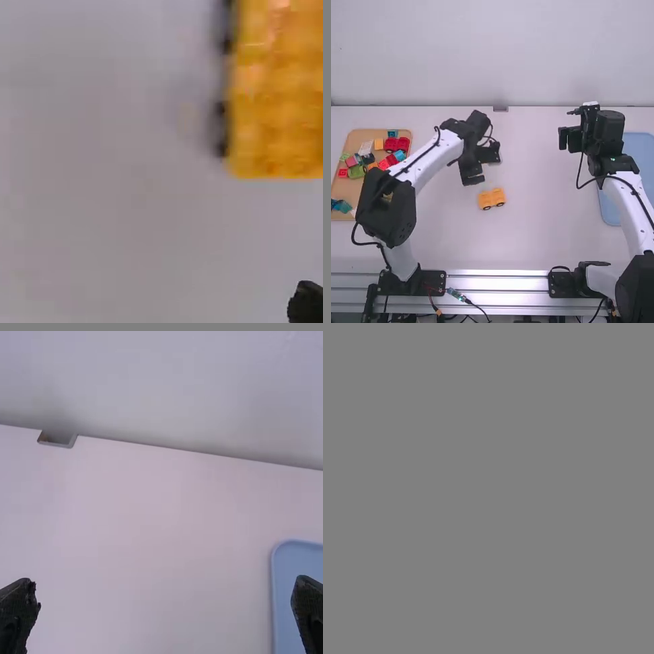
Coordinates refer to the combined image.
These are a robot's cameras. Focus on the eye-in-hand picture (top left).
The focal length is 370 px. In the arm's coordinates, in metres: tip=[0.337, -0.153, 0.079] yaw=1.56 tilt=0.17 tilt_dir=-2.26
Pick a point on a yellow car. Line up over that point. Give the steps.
Yellow car: at (295, 70)
Going straight down, the gripper lands at: (137, 163)
Error right in the picture ~ 0.063 m
Error up in the picture ~ 0.051 m
Picture right, in the arm's axes = (cos(yaw), sin(yaw)) = (cos(1.56), sin(1.56)) = (0.011, 1.000)
Picture up, in the arm's axes = (-sin(yaw), cos(yaw)) = (-1.000, 0.011)
Move = error right * picture right + error up * picture up = 0.063 * (0.011, 1.000) + 0.051 * (-1.000, 0.011) = (-0.050, 0.064) m
Target = tip + move = (0.337, -0.153) + (-0.050, 0.064) = (0.287, -0.089) m
Length of the move = sqrt((-0.050)**2 + 0.064**2) = 0.081 m
Lined up before moving (within 0.02 m)? 0.081 >= 0.02, so no
